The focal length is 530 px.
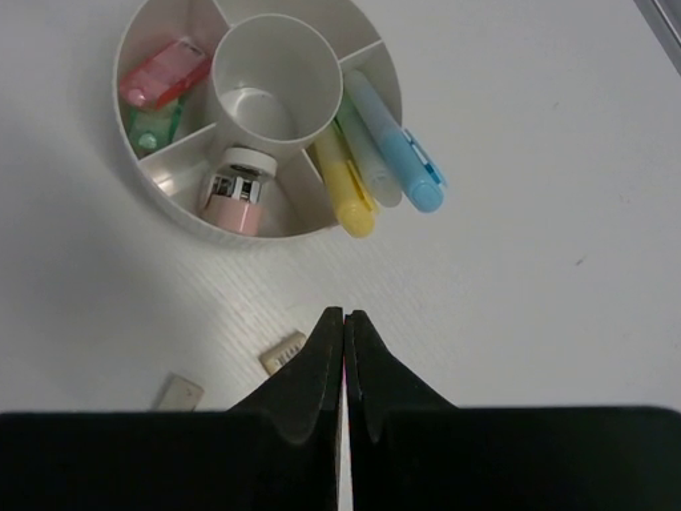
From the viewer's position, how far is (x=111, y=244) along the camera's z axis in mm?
324

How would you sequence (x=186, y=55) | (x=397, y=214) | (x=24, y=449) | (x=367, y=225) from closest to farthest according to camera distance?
(x=24, y=449)
(x=367, y=225)
(x=186, y=55)
(x=397, y=214)

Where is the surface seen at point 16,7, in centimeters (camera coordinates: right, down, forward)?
(-19.7, -15.1, 31.6)

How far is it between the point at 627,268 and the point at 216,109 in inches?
14.88

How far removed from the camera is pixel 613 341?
43.8 cm

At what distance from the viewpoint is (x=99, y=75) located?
1.077 feet

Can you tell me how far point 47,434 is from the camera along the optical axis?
0.03 m

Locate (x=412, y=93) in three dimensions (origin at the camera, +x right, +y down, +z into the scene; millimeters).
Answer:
(55, -123, 395)

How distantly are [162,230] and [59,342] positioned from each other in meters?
0.09

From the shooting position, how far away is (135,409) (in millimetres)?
323

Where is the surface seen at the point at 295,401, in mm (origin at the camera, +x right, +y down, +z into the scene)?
(-7, 23, 83)

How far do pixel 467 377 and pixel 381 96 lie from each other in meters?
0.22

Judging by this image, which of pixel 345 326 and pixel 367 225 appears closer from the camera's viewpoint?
pixel 345 326

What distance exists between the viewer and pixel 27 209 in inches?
12.26

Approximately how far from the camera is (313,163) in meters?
0.27

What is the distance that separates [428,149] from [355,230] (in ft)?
0.57

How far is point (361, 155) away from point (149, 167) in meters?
0.10

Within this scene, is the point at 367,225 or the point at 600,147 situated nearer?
the point at 367,225

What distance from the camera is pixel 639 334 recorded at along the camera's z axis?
447 millimetres

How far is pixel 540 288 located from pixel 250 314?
232 mm

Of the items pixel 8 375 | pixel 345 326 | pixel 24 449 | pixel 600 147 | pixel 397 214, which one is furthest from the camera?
pixel 600 147

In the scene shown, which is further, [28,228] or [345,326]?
[28,228]

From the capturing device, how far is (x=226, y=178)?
0.26 metres
